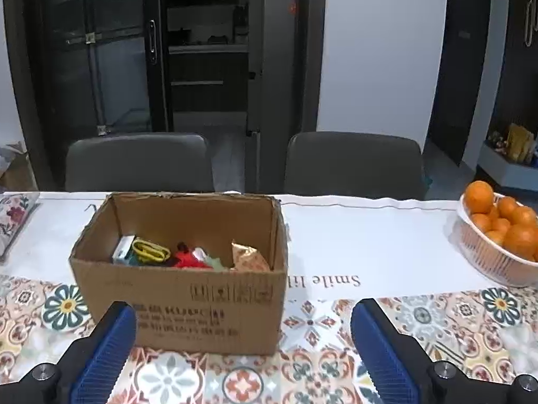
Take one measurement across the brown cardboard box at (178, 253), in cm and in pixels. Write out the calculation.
Actual size ≈ 20.0 cm
Edge pixels: (175, 349), (181, 194)
Size in the image = √((181 - 175)² + (349 - 194)²) = 155 px
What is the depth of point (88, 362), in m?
0.081
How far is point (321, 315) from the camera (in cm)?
44.2
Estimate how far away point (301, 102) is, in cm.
142.1
